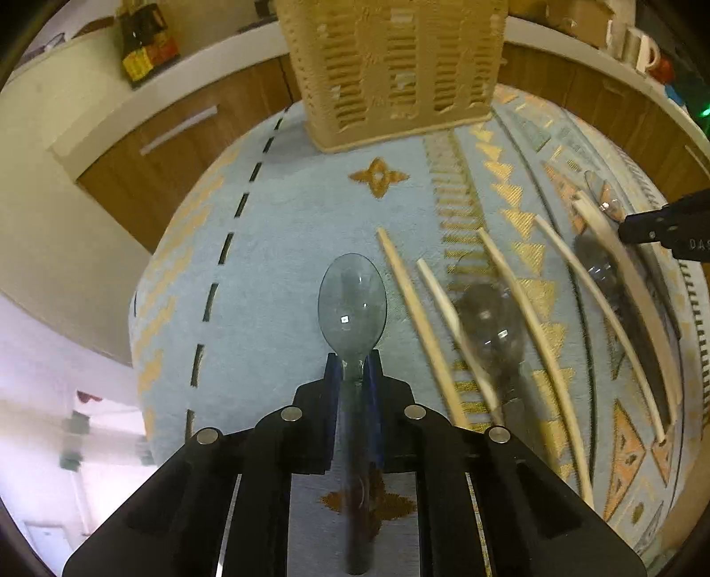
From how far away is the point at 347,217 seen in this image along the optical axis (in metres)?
0.173

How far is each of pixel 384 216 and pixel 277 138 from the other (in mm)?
154

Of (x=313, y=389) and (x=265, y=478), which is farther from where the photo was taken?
(x=313, y=389)

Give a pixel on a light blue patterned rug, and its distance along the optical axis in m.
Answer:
(275, 248), 0.169 m

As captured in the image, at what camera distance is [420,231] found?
162 mm

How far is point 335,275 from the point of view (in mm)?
152

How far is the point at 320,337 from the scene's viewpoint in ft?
0.462

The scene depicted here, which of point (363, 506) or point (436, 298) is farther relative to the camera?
point (436, 298)

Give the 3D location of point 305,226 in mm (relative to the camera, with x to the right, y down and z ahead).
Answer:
(-33, -45, 174)

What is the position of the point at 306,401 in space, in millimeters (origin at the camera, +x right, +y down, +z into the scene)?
(-16, 35, 83)

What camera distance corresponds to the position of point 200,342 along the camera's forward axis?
5.79 inches

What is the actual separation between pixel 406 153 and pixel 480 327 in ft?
0.487

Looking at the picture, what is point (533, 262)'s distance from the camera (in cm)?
14.4

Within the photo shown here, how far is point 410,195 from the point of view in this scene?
0.576 feet

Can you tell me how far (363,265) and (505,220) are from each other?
0.336 ft

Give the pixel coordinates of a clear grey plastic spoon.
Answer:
[352, 304]

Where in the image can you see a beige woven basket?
[391,66]

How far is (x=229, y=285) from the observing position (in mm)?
162

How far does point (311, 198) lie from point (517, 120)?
25.0 cm

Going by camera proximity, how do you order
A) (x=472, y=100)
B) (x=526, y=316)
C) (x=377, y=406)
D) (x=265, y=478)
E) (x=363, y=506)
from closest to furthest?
1. (x=265, y=478)
2. (x=377, y=406)
3. (x=363, y=506)
4. (x=526, y=316)
5. (x=472, y=100)

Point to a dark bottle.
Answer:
[142,40]
